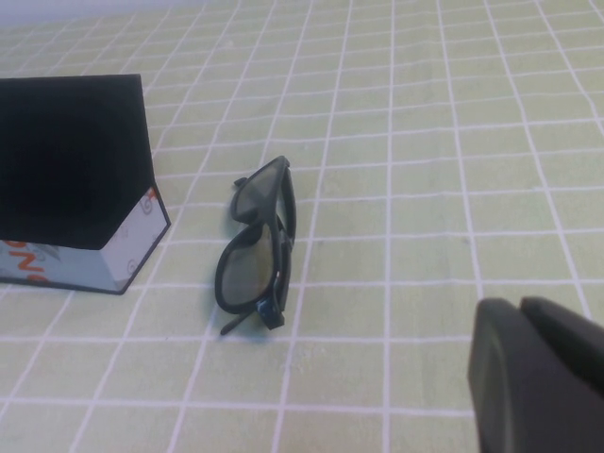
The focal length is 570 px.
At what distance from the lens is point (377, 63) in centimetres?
55.3

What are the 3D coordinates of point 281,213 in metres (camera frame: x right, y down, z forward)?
(-0.012, -0.016, 0.370)

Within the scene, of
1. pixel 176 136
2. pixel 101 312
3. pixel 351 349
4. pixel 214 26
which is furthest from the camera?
pixel 214 26

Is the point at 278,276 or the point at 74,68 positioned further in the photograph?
the point at 74,68

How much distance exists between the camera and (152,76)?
2.016 ft

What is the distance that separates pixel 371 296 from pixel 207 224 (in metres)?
0.135

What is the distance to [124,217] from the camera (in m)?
0.350

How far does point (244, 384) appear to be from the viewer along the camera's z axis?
0.286 meters

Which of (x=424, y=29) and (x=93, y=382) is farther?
(x=424, y=29)

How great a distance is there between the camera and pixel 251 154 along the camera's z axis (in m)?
0.458

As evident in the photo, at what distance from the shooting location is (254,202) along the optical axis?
1.198 ft

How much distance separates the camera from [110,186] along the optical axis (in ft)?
1.211

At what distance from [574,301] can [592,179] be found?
110mm

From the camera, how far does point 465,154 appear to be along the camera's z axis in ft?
1.343

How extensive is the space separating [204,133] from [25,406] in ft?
0.901

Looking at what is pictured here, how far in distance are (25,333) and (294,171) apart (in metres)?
0.210

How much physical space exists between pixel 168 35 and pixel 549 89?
45.5 cm

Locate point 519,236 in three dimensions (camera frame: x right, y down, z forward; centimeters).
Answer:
(12.8, -0.1, 33.5)

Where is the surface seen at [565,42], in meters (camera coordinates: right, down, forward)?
(0.240, -0.177, 0.523)

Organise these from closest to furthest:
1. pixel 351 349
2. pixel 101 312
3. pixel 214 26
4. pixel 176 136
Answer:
pixel 351 349 → pixel 101 312 → pixel 176 136 → pixel 214 26

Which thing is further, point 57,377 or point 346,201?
point 346,201

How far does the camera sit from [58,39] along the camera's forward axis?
2.458 ft

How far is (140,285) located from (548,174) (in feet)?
0.889
